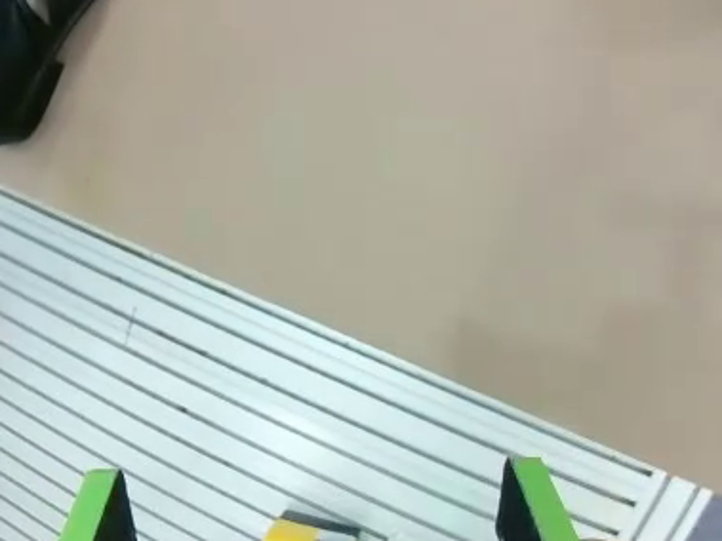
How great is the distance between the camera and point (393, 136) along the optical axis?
40.1 centimetres

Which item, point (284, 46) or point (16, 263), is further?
point (16, 263)

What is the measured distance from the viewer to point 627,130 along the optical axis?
371mm

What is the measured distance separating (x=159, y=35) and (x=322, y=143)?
0.135m

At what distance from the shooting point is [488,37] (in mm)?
382

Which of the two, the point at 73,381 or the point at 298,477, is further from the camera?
the point at 73,381

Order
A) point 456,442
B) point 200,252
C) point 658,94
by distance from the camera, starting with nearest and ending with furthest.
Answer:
1. point 658,94
2. point 200,252
3. point 456,442

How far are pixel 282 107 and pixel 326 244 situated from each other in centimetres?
8.8

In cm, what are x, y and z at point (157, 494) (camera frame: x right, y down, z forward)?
(-19.7, 21.9, 63.1)

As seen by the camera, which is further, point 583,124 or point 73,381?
point 73,381

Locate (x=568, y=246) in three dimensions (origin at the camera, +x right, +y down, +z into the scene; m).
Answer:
(0.120, -0.014, 0.387)

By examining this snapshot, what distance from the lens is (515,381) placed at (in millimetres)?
405

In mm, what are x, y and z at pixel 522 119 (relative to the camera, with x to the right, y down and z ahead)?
(93, -86, 384)

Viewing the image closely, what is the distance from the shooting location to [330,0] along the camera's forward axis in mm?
398

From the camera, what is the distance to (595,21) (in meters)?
0.367

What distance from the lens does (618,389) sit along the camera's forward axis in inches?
15.42

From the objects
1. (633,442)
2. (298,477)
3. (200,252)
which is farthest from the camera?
(298,477)

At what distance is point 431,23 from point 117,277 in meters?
0.377

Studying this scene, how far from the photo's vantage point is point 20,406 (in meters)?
0.658

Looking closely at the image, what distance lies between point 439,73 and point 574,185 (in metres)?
0.101

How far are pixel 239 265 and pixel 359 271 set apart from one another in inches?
3.06

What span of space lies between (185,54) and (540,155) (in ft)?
0.755

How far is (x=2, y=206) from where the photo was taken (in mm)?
631
